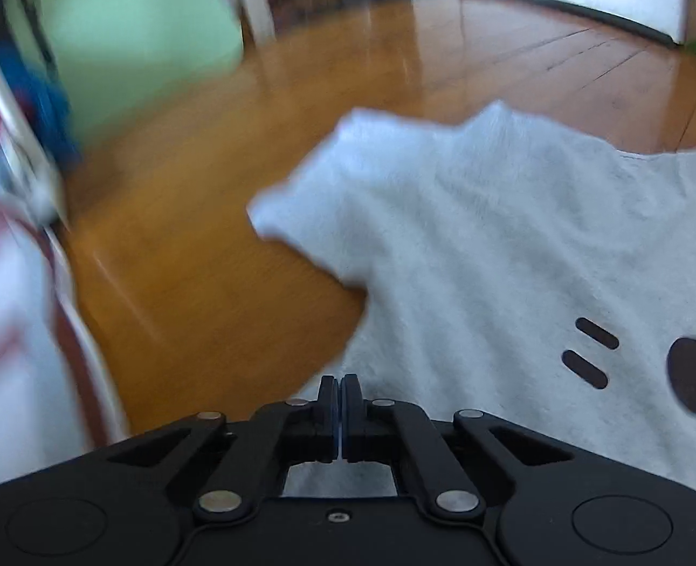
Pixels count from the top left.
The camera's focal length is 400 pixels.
Of the spot at [445, 301] and the spot at [404, 193], which lies nearer to the camera?
The spot at [445, 301].
What depth does the camera see the spot at [422, 283] at?
21.6 centimetres.
The spot at [180, 482]: less than 3 centimetres from camera? Yes or no?
No.
Which is closer: the spot at [481, 327], the spot at [486, 225]?
The spot at [481, 327].
What's the distance to the spot at [538, 273] from the camera position?
20.7 centimetres.
